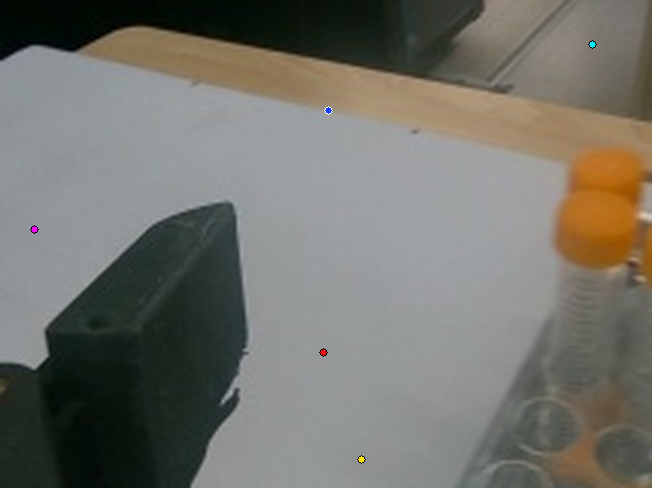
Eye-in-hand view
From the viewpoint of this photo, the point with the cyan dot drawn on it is 198.0 cm away.
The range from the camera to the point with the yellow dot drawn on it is 26.4 cm.
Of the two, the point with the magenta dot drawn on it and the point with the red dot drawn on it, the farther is the point with the magenta dot drawn on it.
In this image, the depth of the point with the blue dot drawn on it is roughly 48.2 cm.
